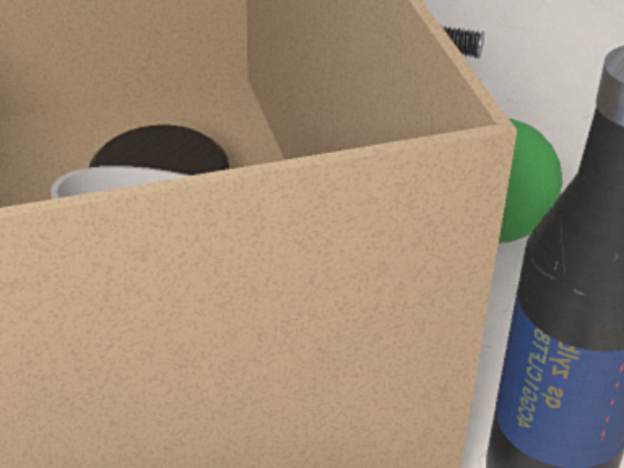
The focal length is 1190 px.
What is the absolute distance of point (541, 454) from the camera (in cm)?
54.2

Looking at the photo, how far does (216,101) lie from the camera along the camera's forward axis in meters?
0.815

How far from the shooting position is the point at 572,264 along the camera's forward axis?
0.478 m

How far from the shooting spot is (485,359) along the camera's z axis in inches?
25.42

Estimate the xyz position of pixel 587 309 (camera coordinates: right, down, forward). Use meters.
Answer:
(0.107, 0.030, 0.481)

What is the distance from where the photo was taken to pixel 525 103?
827mm

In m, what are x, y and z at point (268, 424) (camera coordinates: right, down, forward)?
(-0.018, 0.079, 0.492)

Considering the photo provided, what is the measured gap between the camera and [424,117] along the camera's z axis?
49.9cm

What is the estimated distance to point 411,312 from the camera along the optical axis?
0.472 m

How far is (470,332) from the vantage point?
489 mm
